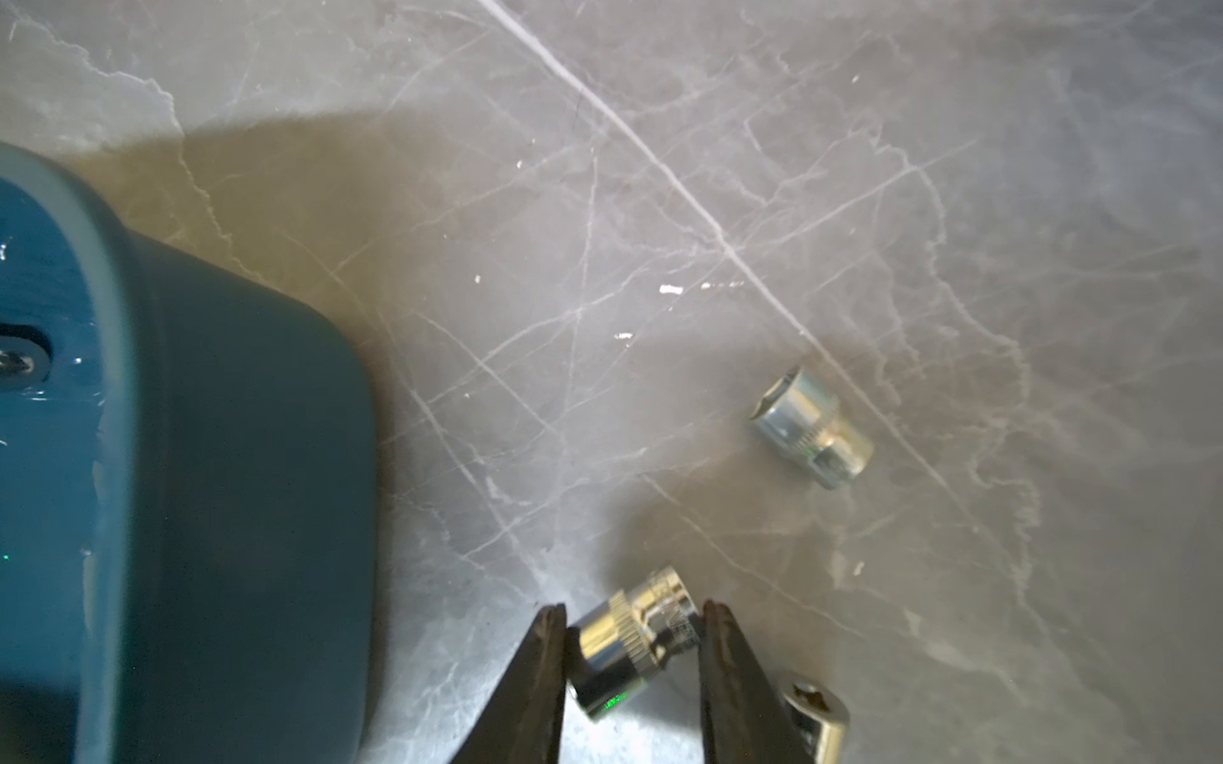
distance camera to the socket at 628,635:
87mm
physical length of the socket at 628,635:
29mm
